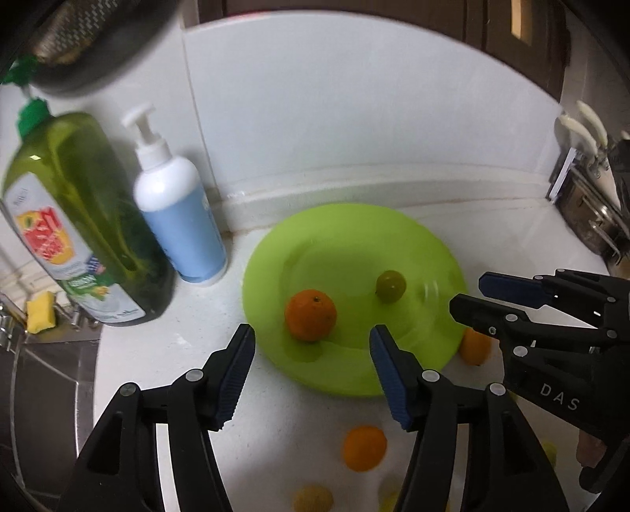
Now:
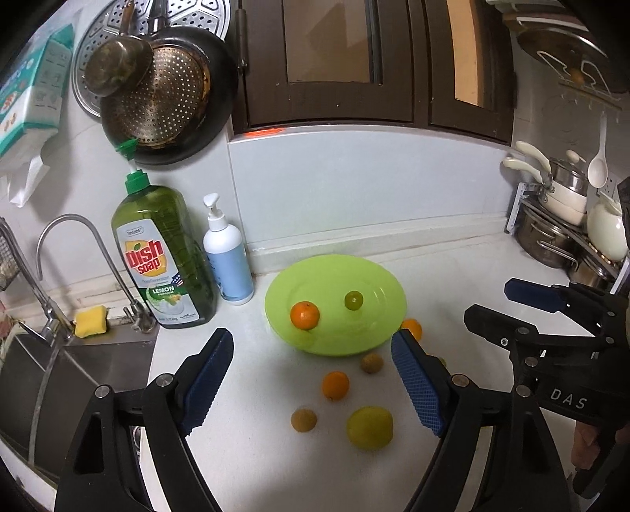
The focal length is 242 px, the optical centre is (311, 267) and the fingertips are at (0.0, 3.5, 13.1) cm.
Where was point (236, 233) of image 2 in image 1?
[187, 172]
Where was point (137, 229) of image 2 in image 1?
[23, 195]
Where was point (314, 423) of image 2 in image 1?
[329, 508]
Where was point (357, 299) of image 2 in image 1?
[397, 284]
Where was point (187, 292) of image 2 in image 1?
[115, 282]
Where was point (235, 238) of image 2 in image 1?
[184, 180]
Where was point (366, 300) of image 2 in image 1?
[410, 285]
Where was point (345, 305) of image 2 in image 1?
[378, 294]
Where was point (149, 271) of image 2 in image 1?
[54, 257]
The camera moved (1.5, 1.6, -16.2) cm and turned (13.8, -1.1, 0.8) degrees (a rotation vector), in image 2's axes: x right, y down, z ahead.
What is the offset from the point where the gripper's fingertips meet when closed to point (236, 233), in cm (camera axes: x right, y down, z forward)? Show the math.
Match in image 1: (187, 172)
Lens distortion: too large to triangulate
Depth by eye ≈ 33.8 cm
Right of the camera ≈ -11.0 cm
Down from the camera ≈ -5.0 cm
From the fingertips = (right, down, depth) - fingertips = (-11.0, -5.0, 33.8) - (0.0, 3.5, 13.1) = (-11.0, -8.5, 20.7) cm
Would closing now pinch that exact spot? no
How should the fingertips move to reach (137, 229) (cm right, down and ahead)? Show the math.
Match in image 1: (23, 195)
Lens distortion: too large to triangulate
Depth by eye ≈ 23.9 cm
Right of the camera ≈ -21.4 cm
Down from the camera ≈ -4.7 cm
From the fingertips = (right, down, depth) - fingertips = (-21.4, -4.7, 23.9) - (0.0, 3.5, 13.1) = (-21.4, -8.2, 10.8) cm
Would closing now pinch that exact spot? no
